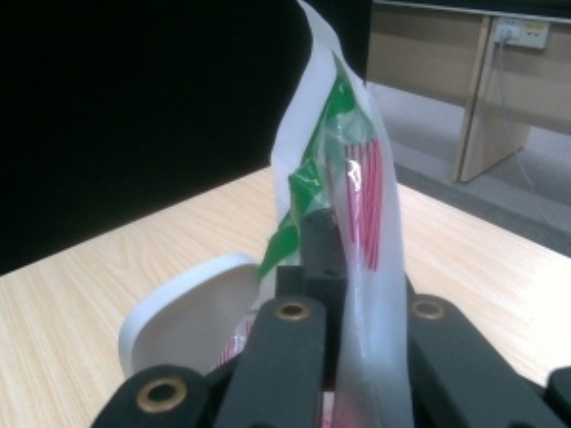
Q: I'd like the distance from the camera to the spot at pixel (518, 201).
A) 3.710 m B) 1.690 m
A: B) 1.690 m
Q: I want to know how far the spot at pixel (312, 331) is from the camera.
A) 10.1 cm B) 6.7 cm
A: B) 6.7 cm
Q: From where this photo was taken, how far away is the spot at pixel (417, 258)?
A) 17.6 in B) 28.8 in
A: A) 17.6 in
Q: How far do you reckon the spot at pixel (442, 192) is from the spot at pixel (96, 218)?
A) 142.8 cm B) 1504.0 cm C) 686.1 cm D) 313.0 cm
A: A) 142.8 cm
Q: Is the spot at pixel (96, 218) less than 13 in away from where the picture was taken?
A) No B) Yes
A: A) No
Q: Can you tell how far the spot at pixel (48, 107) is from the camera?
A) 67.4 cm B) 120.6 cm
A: A) 67.4 cm
